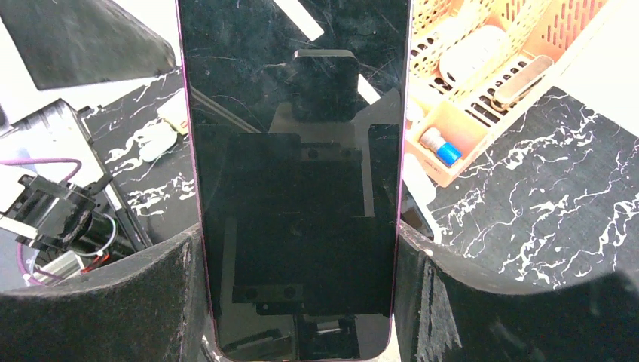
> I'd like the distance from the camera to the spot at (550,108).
55.6 cm
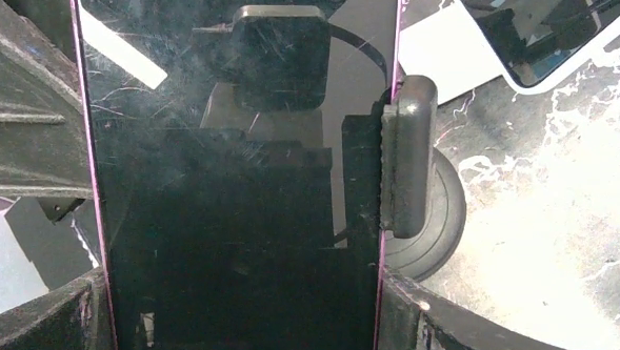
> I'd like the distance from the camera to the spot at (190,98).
10.5 cm
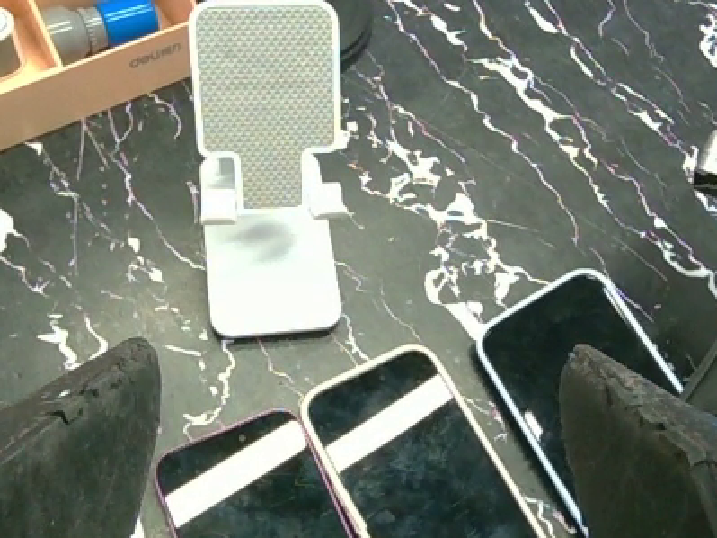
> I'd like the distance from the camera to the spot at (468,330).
41.3 cm
